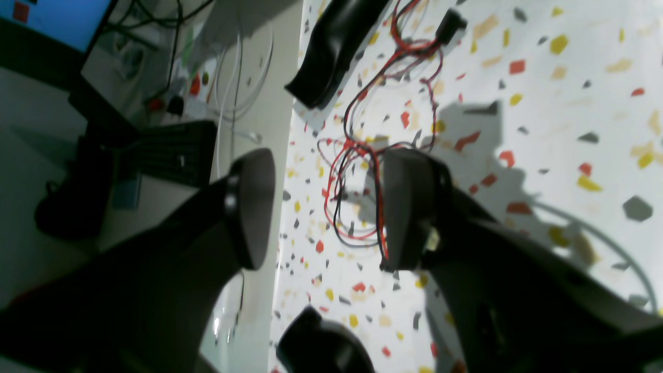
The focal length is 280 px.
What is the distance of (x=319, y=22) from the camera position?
1.008ft

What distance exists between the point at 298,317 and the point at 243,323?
0.15 meters

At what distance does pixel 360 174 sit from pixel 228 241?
0.22 m

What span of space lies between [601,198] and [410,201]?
0.16 metres

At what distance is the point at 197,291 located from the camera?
2.79 inches

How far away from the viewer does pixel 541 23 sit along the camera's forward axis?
196 millimetres

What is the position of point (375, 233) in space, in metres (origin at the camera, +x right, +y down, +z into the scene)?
(0.037, 0.042, 0.270)

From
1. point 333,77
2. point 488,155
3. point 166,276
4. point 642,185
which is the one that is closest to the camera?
point 166,276

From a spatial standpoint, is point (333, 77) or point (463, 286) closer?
point (463, 286)

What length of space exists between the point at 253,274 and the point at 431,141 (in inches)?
11.97

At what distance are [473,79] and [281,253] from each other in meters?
0.29

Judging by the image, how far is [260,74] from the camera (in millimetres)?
460

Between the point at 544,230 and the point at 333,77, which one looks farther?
the point at 333,77

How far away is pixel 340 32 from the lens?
0.30m

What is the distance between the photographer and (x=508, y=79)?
0.21 m

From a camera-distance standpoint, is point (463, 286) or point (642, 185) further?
point (642, 185)

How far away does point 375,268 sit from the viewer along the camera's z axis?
265 mm

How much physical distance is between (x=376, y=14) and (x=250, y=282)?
14.79 inches

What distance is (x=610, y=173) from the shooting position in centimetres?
16.3

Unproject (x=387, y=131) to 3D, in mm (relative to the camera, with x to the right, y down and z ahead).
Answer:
(49, -57, 275)

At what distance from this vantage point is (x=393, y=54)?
11.00 inches

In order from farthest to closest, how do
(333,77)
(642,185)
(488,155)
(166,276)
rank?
(333,77), (488,155), (642,185), (166,276)

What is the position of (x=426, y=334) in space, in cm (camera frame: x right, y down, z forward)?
(7.2, 11.7, 22.6)
